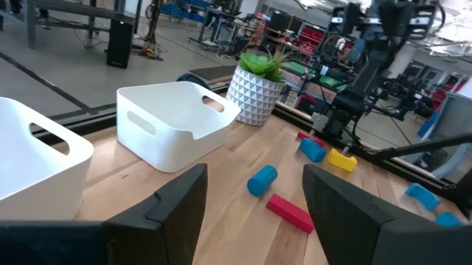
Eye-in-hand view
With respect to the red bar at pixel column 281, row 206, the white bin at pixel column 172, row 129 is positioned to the left in the frame.
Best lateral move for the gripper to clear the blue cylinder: left.
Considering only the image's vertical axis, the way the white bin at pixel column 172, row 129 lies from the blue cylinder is up.
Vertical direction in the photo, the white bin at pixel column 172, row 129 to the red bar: down.
